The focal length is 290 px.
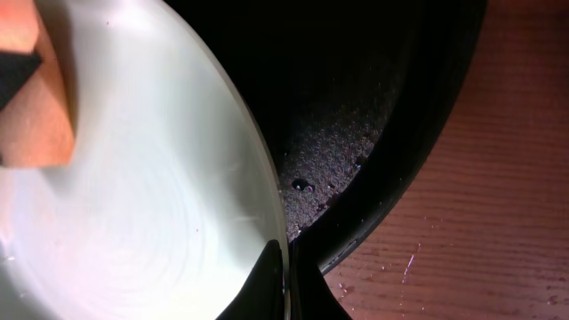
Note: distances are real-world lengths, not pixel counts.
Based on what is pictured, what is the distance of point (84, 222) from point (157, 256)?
1.56 inches

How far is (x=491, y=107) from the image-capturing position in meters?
0.142

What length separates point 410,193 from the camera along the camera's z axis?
0.155 m

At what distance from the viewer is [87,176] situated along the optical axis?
0.124 metres

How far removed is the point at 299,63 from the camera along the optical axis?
13.4 centimetres

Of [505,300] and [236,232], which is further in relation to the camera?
[505,300]

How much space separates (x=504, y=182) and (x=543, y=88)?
50 millimetres

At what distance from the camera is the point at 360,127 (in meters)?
0.141

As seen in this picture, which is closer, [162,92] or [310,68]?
[162,92]

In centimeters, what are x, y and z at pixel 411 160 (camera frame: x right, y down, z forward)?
(6.0, 0.1, 13.3)

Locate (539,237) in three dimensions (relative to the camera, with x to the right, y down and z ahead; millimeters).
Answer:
(145, 44, 161)

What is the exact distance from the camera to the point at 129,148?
114 millimetres

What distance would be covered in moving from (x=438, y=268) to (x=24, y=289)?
0.723ft

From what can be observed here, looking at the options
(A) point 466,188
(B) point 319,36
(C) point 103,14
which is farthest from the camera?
(A) point 466,188

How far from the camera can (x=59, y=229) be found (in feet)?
0.434

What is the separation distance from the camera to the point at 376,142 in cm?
14.2

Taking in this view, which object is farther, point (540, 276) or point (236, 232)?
point (540, 276)

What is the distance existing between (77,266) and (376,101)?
16.0cm

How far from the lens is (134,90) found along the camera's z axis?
10.7 cm

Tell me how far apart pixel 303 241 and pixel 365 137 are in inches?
2.49

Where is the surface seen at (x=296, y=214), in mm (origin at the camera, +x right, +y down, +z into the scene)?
(8, 30, 154)

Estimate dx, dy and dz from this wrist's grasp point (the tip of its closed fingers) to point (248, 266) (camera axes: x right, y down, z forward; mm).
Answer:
(-12, 5, 12)

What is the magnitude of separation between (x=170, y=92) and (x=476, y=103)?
0.465ft

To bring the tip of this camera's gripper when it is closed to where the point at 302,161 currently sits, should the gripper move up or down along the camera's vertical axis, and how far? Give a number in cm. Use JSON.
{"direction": "up", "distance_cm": 3.4}

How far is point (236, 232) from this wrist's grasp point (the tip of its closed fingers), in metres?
0.021

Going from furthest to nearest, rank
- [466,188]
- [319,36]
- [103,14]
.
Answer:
1. [466,188]
2. [319,36]
3. [103,14]

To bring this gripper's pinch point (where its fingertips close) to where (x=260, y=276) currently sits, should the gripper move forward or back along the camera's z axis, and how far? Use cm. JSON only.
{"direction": "back", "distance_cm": 2.6}
